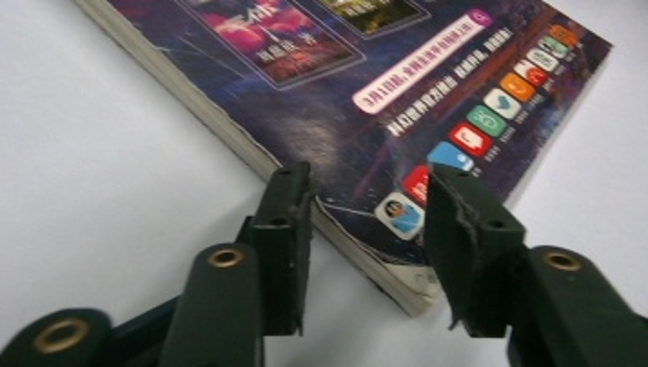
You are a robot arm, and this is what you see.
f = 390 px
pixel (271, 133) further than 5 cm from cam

Yes

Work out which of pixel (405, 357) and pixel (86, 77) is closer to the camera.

Should be pixel (405, 357).

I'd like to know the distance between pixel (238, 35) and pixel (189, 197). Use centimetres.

Looks like 6.1 cm.

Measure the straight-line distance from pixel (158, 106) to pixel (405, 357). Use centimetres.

I get 10.3 cm.

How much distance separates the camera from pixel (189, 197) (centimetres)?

It's roughly 11.0 cm from the lens.

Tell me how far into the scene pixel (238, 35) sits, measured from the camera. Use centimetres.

Maybe 13.4 cm.

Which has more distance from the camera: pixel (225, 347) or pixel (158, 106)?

Farther: pixel (158, 106)

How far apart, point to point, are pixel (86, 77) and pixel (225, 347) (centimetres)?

About 11.1 cm.

